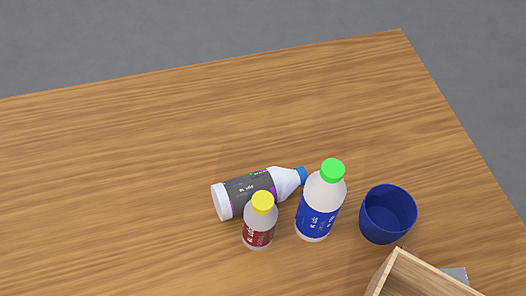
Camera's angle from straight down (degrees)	33°
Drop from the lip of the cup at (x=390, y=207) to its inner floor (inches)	2.3 in
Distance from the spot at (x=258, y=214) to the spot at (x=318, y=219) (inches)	3.4 in
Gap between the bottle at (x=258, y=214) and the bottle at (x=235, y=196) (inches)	0.3 in
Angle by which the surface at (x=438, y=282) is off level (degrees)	90°
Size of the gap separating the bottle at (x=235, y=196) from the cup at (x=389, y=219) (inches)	3.4 in
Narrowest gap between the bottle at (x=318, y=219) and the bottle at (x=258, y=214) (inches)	1.4 in
